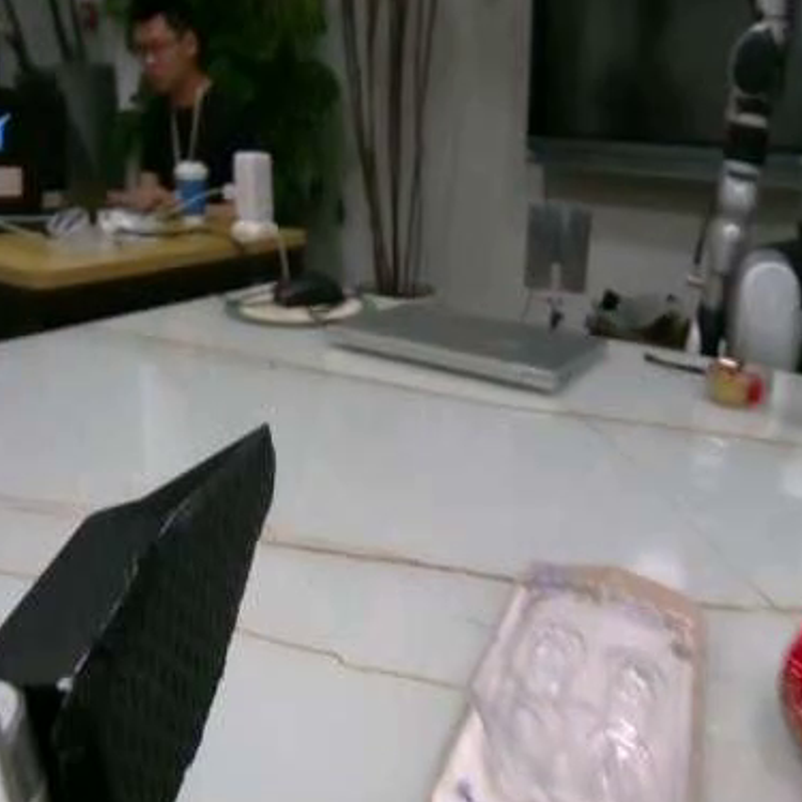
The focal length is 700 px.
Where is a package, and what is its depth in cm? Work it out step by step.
Position in the image: (574, 760)
Edge pixels: (472, 689), (698, 761)
Size in the image = √((698 − 472)² + (761 − 689)²) = 237 px
Physical size ≈ 10.9 cm
Depth = focal length × physical size / size in the image = 700 × 10.9 / 237 = 32.2 cm
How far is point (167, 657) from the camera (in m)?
0.08
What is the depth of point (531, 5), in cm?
241.6
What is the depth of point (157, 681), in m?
0.08
